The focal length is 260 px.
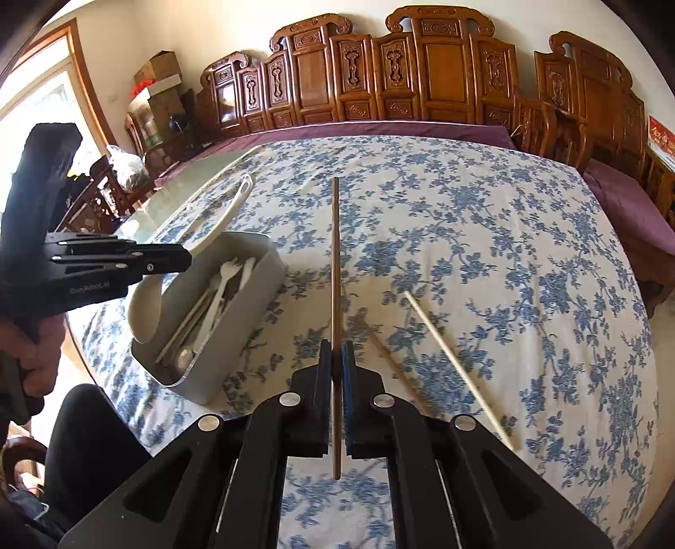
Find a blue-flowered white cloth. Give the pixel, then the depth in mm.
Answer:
[506,253], 281 mm

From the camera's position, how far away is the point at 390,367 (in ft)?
0.741

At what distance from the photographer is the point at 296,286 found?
0.313 metres

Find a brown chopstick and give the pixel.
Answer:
(335, 253)

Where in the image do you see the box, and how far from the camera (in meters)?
(252, 291), 0.268 meters

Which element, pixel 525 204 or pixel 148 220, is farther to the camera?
pixel 148 220

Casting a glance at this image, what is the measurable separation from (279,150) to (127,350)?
642 millimetres

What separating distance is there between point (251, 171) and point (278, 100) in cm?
103.5

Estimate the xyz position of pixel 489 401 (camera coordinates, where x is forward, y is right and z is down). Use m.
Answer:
(0.181, 0.133, 0.101)

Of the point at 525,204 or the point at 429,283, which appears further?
the point at 525,204

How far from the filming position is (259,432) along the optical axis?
63 mm

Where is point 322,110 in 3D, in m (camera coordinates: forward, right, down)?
(1.196, -0.072, -0.955)

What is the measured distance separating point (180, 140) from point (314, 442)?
2.117 m

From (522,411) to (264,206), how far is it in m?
0.496

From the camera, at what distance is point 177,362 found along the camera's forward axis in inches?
10.15

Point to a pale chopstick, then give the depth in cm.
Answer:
(456, 362), 21.1 cm

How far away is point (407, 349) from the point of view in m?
0.233

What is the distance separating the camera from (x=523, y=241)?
28.7 cm

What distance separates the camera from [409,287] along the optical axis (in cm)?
27.9

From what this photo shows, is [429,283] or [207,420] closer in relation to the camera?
[207,420]

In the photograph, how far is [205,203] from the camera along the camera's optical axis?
542 millimetres
